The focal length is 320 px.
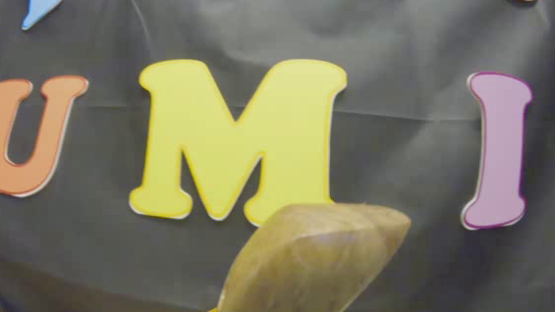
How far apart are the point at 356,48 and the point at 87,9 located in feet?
1.948

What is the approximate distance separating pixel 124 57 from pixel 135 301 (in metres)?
0.524

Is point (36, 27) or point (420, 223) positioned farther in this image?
point (36, 27)

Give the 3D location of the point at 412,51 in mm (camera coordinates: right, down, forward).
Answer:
(242, -215, 517)

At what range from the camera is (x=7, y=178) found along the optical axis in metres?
0.506

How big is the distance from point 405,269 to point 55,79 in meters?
0.792

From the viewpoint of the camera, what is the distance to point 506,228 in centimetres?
45.7

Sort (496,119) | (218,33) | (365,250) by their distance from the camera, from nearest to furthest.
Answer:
(365,250), (496,119), (218,33)

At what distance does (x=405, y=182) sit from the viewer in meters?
0.474

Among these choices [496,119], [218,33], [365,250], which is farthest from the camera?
[218,33]

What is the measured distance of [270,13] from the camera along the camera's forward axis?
54.7cm

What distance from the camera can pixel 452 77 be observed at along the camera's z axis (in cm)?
49.9

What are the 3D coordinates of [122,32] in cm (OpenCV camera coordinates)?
(-30.4, -29.7, 56.5)

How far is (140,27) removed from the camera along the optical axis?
1.840 feet

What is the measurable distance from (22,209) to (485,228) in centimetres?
87.7

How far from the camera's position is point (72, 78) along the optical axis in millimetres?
557

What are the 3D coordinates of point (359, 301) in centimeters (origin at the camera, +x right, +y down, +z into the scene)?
(14.2, 26.6, 47.2)

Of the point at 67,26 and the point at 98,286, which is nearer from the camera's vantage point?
the point at 98,286

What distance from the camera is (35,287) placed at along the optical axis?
0.488 meters

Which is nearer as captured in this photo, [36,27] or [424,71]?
[424,71]

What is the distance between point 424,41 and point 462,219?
355mm

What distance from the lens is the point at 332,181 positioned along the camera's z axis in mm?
484

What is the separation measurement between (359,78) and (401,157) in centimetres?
15.8
